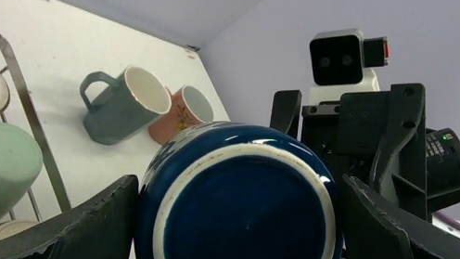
- Compared to 5 cm, is the paler blue-grey mug near (134, 98) wider? Write 1 for yes and 0 for no.
- 1
- What's the as-the-crow-flies distance from the paler blue-grey mug near (134, 98) to the navy mug near (237, 239)? Roughly is fine. Answer in a sentence.
- The navy mug near (237, 239) lies at a distance from the paler blue-grey mug near (134, 98) of about 39 cm.
